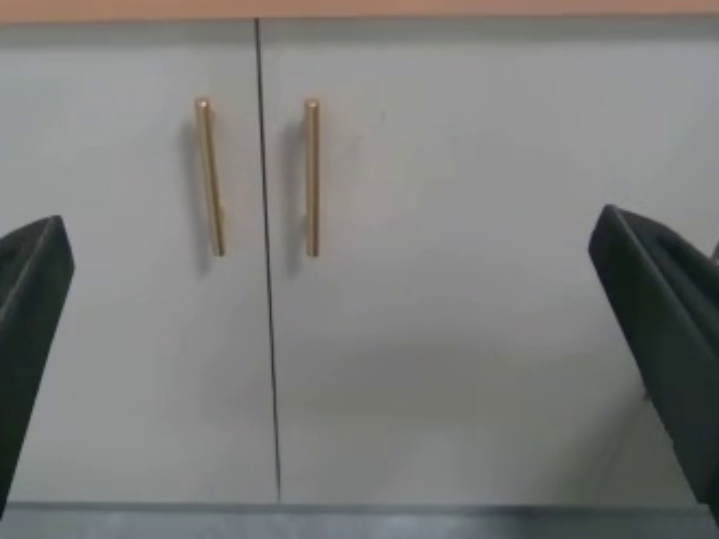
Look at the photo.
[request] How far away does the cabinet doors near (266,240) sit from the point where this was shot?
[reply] 600 mm
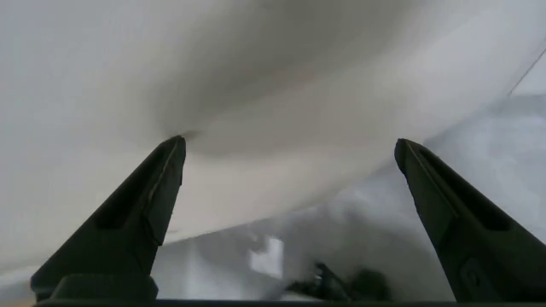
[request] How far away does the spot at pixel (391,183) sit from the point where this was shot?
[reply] 622 mm
